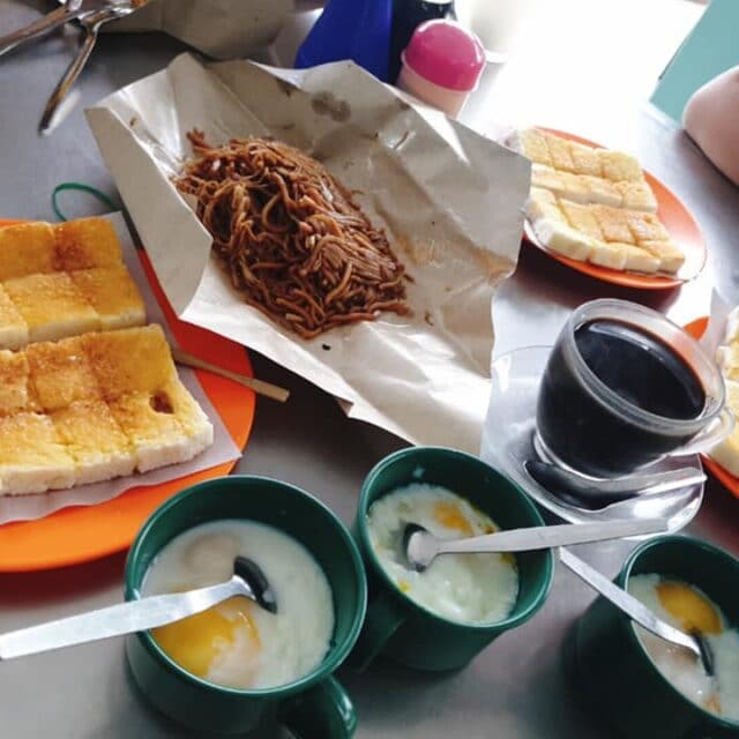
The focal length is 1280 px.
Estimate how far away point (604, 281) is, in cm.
78.8
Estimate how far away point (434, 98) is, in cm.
81.7
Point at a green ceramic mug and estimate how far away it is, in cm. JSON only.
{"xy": [269, 704], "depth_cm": 48.5}
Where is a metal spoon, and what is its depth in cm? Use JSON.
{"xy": [520, 539], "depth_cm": 53.1}
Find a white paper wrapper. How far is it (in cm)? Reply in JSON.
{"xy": [400, 194], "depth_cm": 75.8}
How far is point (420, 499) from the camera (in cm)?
56.5
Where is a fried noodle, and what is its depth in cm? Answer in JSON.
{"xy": [292, 234], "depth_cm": 71.7}
